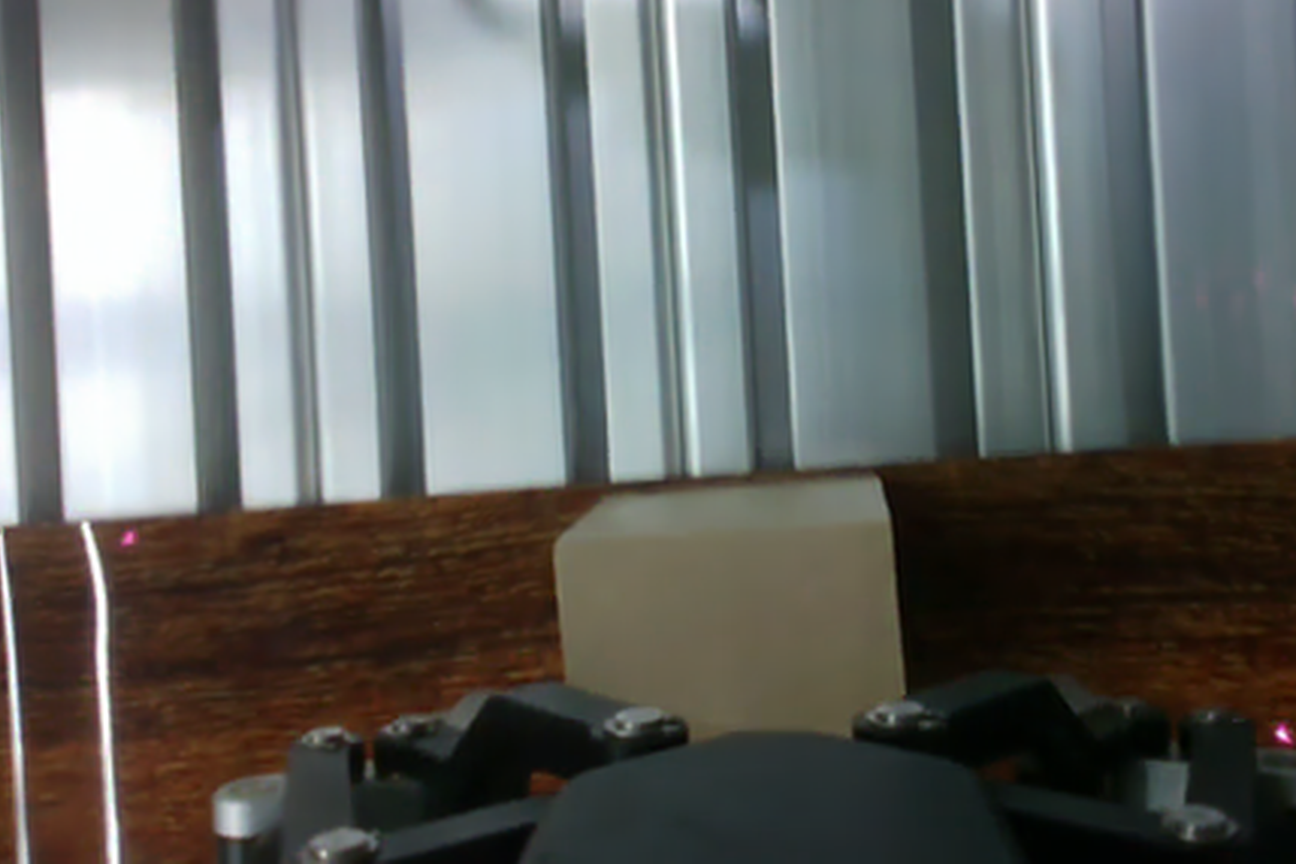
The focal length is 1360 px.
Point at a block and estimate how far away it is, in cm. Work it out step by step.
Pixel: (729, 596)
Opposite edges: (559, 624), (894, 601)
Size in the image = √((894 − 559)² + (624 − 601)²) = 336 px
Physical size ≈ 5.7 cm
Distance = focal length × physical size / size in the image = 1360 × 5.7 / 336 = 23.1 cm
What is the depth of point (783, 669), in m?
0.230
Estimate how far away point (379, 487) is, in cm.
29.5
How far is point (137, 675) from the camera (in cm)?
29.3
